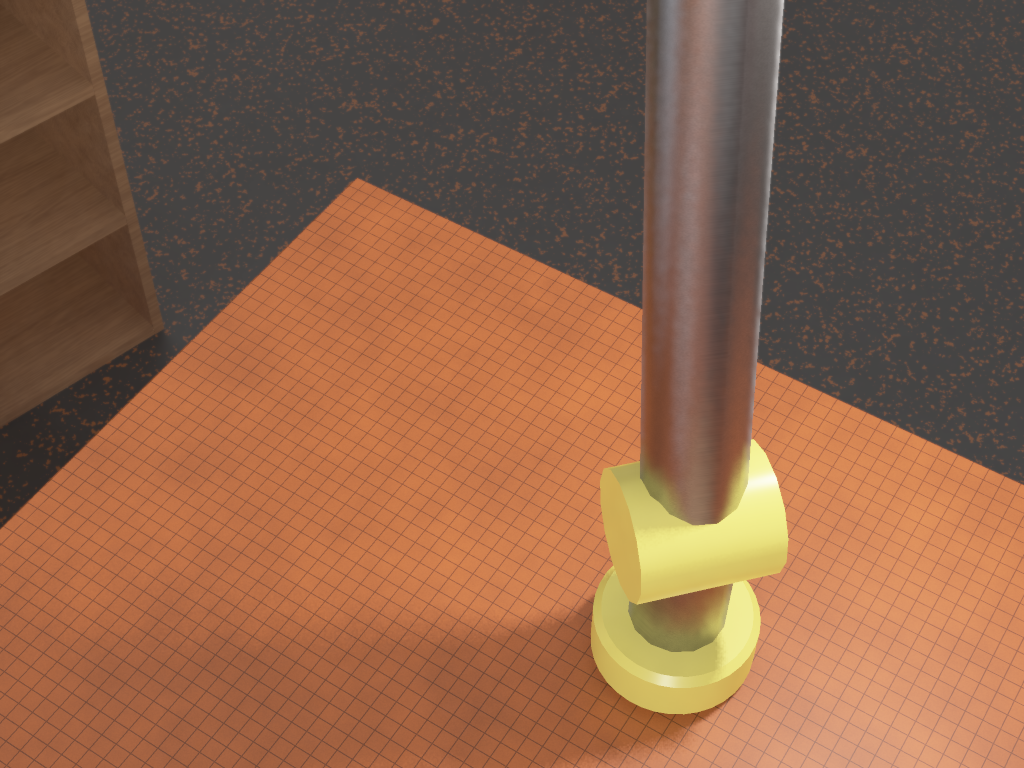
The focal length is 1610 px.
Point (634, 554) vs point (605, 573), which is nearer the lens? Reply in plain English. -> Point (634, 554) is closer.
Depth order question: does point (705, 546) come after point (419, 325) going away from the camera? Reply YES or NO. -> NO
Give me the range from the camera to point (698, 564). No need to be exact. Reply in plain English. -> I'd estimate 73 centimetres.
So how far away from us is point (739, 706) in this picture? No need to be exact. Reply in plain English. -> The depth is 82 centimetres.
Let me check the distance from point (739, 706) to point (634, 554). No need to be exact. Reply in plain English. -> I get 14 centimetres.
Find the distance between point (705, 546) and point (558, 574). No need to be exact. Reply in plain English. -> Approximately 16 centimetres.
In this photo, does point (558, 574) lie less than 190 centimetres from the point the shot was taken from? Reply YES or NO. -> YES
